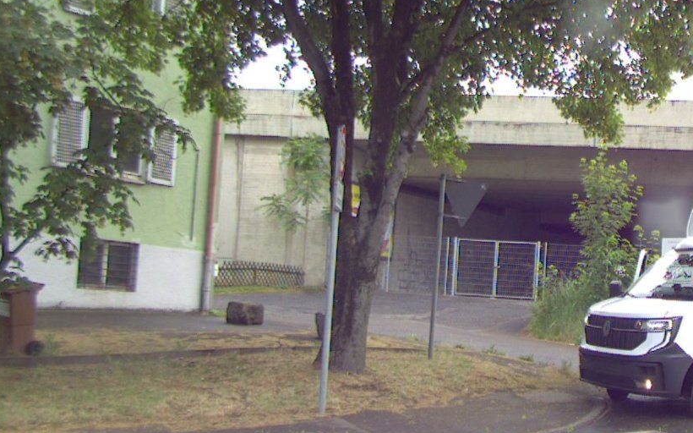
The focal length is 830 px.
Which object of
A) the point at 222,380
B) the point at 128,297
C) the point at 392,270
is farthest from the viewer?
the point at 392,270

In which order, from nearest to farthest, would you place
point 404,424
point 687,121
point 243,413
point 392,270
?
1. point 404,424
2. point 243,413
3. point 687,121
4. point 392,270

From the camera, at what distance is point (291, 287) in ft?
96.6

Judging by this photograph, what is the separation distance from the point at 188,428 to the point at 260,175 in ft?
84.6

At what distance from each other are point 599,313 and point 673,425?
6.66 ft

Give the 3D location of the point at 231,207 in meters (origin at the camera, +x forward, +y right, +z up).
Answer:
(34.30, -4.34, 0.30)

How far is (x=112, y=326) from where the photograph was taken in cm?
1422

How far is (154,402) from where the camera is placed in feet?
31.5

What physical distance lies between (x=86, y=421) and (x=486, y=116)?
78.8ft

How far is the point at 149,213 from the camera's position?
1849 centimetres

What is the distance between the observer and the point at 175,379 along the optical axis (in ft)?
35.5

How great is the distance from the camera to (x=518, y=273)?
45.8 m

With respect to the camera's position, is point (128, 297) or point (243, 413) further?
point (128, 297)

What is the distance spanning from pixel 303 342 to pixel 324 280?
10.8 ft

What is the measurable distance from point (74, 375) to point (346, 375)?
319cm

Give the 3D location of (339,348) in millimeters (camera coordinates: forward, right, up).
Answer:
(11240, -76, -1695)

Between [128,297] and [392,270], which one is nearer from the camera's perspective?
[128,297]

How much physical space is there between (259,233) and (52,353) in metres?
22.4

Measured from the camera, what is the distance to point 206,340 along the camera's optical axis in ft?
43.5

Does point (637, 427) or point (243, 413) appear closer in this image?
point (637, 427)

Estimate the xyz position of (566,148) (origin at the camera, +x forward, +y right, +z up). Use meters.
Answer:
(31.75, 8.51, 2.59)

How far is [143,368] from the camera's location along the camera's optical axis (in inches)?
441

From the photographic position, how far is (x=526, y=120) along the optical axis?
30.3 metres
